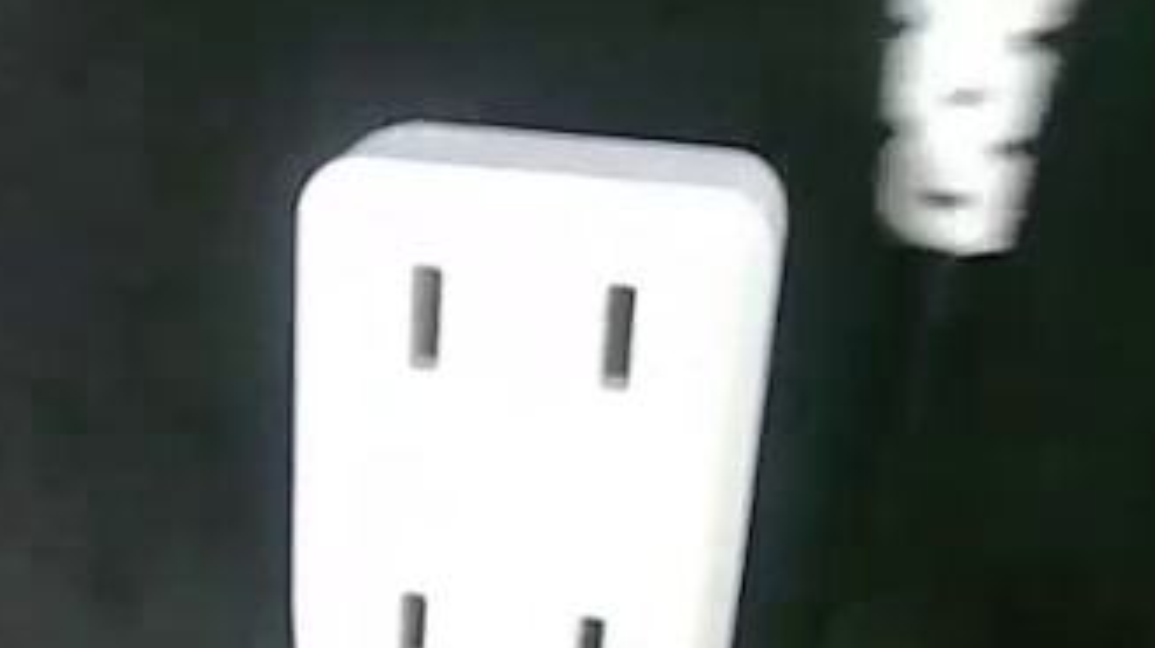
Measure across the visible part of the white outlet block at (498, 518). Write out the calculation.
Real size ≈ 3.2 cm
Edges: (294, 500), (744, 540)
Size in pixels = √((744 − 294)² + (540 − 500)²) = 452 px
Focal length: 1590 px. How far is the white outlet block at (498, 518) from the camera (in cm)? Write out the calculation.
Depth = focal length × real size / size in pixels = 1590 × 3.2 / 452 = 11.3 cm
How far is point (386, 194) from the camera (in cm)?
10.4
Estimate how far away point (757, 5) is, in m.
0.119
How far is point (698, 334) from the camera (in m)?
0.103
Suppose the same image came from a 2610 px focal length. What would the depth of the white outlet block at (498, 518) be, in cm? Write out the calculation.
Depth = focal length × real size / size in pixels = 2610 × 3.2 / 452 = 18.5 cm
